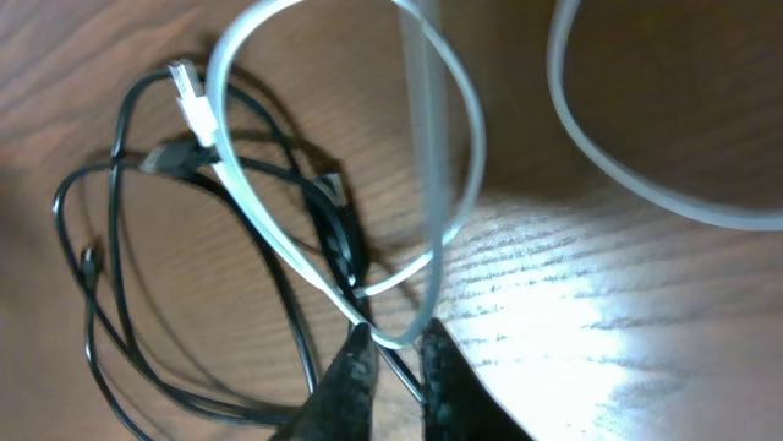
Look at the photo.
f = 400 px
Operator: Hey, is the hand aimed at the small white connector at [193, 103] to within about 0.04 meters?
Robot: no
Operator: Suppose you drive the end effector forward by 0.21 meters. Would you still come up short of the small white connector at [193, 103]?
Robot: no
